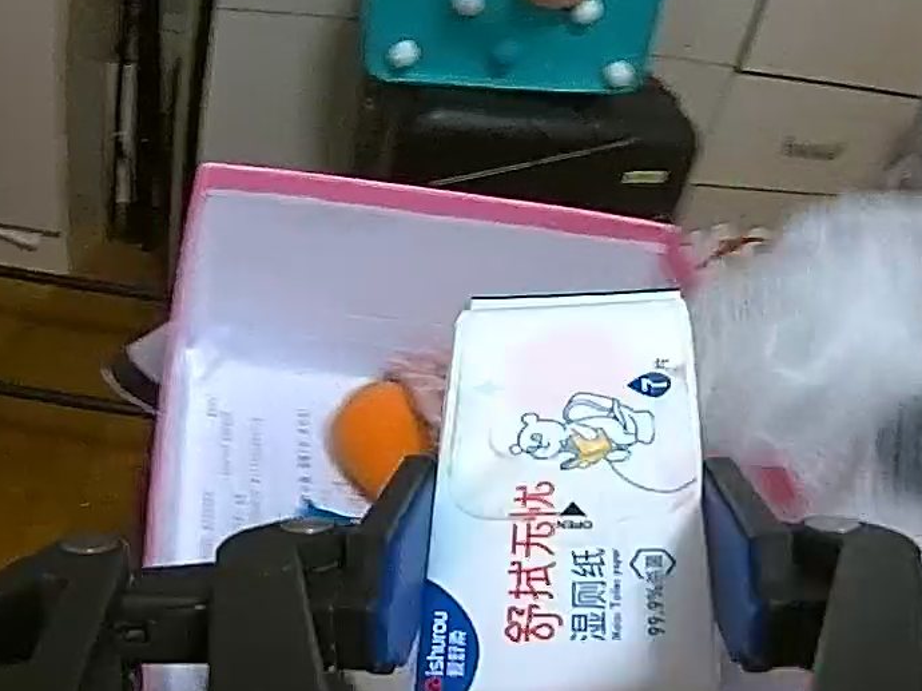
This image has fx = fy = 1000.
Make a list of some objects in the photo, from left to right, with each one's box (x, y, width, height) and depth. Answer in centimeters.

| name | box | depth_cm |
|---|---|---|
| orange ball | [329, 380, 105, 120] | 39.1 |
| black suitcase | [354, 79, 344, 142] | 106.3 |

